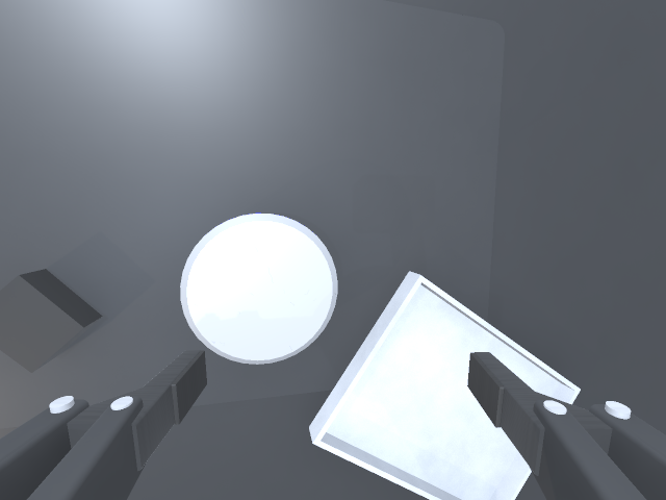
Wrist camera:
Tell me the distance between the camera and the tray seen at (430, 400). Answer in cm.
Estimated at 23.5 cm.
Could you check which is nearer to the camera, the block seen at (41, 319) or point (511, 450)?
The block seen at (41, 319) is closer.
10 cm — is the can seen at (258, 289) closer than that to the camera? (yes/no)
No.
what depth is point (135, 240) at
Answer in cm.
The depth is 18.2 cm.
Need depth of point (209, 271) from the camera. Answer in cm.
16.0 cm or so.
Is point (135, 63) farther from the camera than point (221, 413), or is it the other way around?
Point (221, 413) is further.
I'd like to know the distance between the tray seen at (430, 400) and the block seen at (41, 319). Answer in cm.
Somewhere around 25.0 cm.
